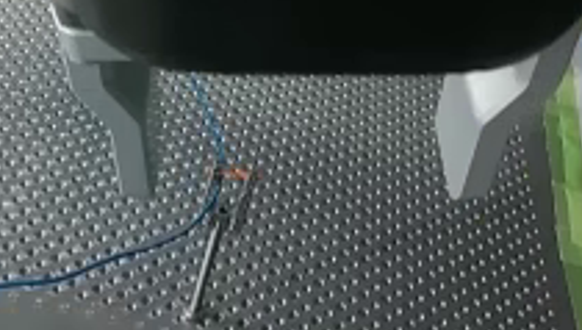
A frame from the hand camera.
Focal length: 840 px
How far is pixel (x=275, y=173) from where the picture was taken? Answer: Looks like 81.6 centimeters.
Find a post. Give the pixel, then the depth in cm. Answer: (x=206, y=262), 71.6 centimeters
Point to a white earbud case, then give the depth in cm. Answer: I don't see a white earbud case.
